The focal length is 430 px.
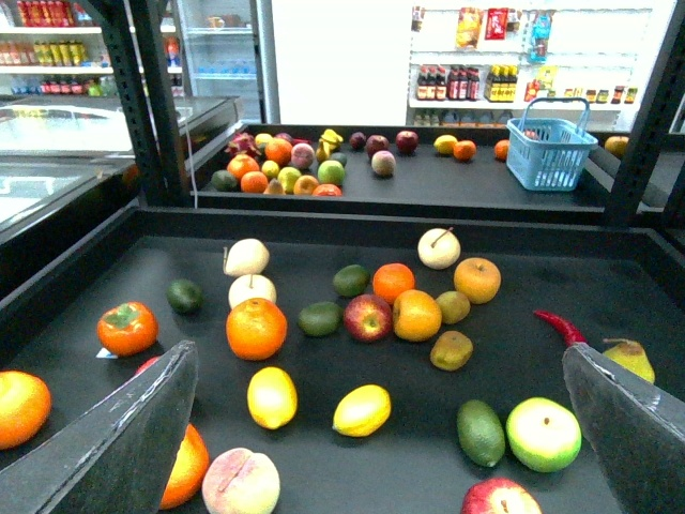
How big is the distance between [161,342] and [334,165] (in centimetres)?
82.0

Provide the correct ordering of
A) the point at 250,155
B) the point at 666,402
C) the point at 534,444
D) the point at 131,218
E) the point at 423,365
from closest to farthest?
the point at 666,402, the point at 534,444, the point at 423,365, the point at 131,218, the point at 250,155

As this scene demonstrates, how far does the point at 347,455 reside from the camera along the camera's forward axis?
548 millimetres

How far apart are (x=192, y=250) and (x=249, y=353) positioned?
434 millimetres

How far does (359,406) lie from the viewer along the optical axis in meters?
0.564

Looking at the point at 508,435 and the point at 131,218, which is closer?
the point at 508,435

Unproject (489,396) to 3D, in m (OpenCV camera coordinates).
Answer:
(0.215, 0.197, 0.621)

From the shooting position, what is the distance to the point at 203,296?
84.4cm

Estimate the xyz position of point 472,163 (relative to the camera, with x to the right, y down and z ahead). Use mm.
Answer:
(458, -349, 1499)

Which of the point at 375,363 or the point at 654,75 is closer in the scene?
the point at 375,363

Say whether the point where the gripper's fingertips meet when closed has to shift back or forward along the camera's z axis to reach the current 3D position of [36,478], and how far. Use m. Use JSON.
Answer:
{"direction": "back", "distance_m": 0.040}

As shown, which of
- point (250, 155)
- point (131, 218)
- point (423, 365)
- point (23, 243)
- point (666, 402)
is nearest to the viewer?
point (666, 402)

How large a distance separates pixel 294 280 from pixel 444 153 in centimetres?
96.0

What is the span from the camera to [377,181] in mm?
1370

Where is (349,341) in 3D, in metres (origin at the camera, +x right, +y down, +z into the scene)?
(0.012, 0.134, 0.728)

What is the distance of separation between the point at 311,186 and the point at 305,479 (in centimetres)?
87.8

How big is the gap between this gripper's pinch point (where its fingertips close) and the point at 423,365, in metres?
0.606

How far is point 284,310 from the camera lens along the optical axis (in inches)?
31.68

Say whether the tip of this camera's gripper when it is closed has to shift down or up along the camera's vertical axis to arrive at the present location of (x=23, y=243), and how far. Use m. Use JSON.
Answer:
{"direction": "up", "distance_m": 0.058}

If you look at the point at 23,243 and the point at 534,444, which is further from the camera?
the point at 23,243

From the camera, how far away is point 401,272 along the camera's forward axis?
31.39 inches

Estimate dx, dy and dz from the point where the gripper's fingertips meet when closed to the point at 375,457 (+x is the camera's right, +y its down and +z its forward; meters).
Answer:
(0.034, 0.229, 0.444)

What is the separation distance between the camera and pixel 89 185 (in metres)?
0.981

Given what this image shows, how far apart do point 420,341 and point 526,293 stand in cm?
26.9

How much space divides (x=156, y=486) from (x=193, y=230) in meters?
1.020

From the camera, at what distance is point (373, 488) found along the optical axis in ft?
1.677

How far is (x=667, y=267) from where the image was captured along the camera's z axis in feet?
2.749
